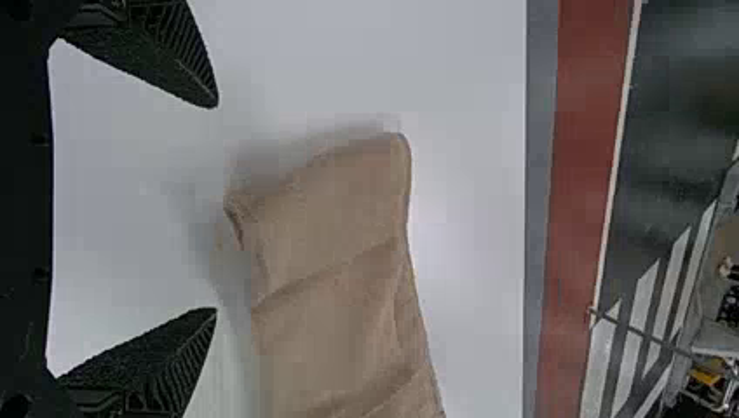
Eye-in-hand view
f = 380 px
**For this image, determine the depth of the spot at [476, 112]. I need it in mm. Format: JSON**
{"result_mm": 448}

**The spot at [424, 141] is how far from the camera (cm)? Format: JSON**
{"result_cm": 41.1}

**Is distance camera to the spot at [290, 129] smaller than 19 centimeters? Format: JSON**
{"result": false}

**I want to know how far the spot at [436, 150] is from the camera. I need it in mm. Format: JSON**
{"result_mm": 426}

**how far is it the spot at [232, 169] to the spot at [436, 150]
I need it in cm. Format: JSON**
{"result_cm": 22.7}

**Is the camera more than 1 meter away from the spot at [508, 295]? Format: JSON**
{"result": false}

